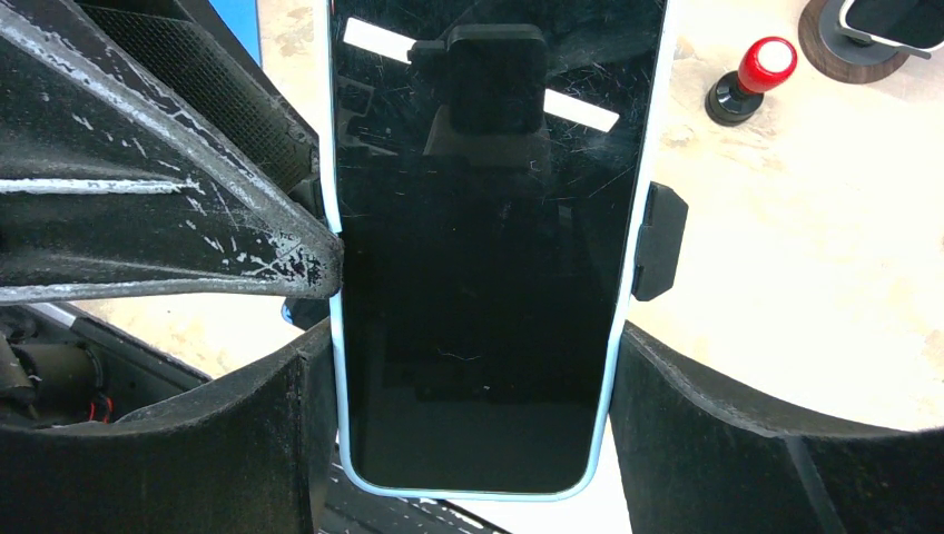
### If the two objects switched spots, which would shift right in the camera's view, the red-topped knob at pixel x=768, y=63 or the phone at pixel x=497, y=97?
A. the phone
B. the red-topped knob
A

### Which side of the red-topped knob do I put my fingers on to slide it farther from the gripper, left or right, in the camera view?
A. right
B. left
B

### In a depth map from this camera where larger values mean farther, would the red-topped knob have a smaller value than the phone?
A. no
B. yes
A

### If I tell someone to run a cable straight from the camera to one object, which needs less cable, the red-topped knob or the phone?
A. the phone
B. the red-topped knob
A

